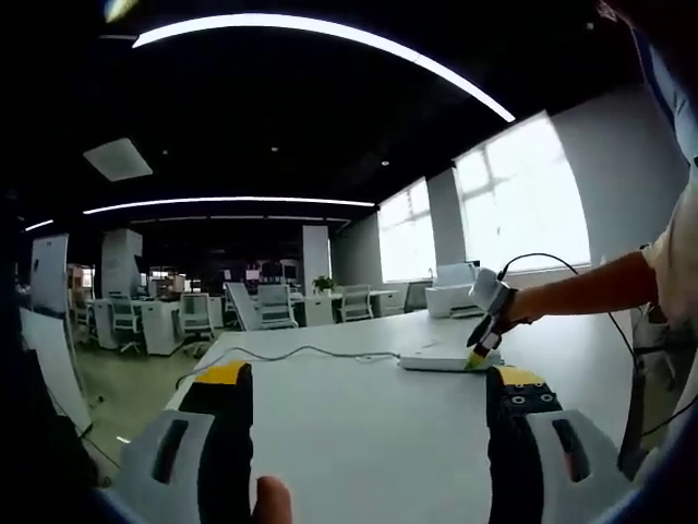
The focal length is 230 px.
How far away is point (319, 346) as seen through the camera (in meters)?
0.722

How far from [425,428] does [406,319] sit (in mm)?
926

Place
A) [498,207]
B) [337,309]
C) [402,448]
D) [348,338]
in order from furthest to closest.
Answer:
[337,309], [498,207], [348,338], [402,448]

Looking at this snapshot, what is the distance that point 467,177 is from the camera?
2973mm

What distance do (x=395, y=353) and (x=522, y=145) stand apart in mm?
2894

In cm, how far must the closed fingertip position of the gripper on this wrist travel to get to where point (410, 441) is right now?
20.5

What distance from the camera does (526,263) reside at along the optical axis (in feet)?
7.256

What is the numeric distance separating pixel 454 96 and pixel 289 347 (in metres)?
2.853

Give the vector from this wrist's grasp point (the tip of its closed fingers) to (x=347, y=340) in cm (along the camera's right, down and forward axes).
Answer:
(-6.1, 23.7, 67.8)

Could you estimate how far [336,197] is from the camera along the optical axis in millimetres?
4838

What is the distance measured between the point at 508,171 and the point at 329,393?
3040mm

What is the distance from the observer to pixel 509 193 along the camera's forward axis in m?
2.360

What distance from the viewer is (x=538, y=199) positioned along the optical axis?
2.003 m

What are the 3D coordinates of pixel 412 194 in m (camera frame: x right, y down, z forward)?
(0.928, -1.286, 4.241)

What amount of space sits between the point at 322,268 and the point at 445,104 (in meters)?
4.886

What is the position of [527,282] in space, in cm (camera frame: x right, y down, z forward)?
(185.4, 23.7, 213.0)

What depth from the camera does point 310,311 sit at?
320.4cm

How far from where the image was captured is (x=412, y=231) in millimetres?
4264

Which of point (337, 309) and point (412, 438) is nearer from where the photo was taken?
point (412, 438)

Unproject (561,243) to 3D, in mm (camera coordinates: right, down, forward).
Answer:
(2113, -187, 1785)

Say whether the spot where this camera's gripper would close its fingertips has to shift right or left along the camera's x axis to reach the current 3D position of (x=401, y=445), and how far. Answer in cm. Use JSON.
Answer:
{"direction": "right", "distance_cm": 4.7}

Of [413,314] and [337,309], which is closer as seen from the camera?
[413,314]

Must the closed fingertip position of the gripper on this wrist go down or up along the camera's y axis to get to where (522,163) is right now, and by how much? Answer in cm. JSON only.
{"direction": "up", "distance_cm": 124.3}

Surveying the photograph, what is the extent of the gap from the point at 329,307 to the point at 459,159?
9.848 ft

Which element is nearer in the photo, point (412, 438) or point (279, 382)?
point (412, 438)

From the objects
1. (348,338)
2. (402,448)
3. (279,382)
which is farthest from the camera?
(348,338)

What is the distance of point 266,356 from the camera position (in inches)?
23.71
